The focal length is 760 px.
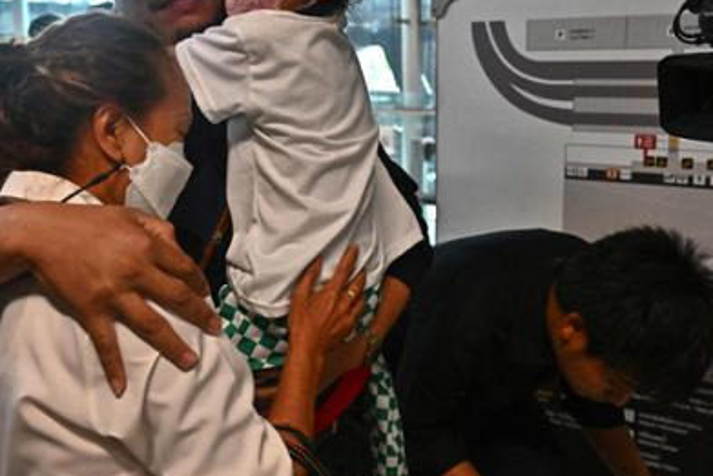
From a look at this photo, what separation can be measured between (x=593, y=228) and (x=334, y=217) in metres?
1.28

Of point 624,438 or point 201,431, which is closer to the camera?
point 201,431

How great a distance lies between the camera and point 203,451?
31.6 inches

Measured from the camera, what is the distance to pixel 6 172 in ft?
3.04

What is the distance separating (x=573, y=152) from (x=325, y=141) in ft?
4.09

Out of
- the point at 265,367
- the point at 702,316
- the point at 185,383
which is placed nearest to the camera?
the point at 185,383

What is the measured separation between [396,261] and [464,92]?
1157 millimetres

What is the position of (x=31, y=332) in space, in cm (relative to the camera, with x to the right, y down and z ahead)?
(-34, 10, 79)

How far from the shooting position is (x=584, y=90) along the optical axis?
6.75ft

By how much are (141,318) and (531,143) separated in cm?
161

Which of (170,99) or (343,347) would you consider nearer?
(170,99)

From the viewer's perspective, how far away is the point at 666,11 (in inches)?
75.2

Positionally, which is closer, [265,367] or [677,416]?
[265,367]

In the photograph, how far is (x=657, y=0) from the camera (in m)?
1.92

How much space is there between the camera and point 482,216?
2276mm

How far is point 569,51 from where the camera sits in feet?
6.77

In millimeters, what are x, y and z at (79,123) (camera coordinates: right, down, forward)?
(-314, -130, 850)

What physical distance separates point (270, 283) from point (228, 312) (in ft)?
0.32

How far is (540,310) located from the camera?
1.50 metres

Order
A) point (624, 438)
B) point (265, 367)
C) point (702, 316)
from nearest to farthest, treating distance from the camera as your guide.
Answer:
1. point (265, 367)
2. point (702, 316)
3. point (624, 438)

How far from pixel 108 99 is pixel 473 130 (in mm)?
1546

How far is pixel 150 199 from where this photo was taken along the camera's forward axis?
948 millimetres

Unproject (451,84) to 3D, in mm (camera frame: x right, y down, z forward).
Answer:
(286, -463, 2266)
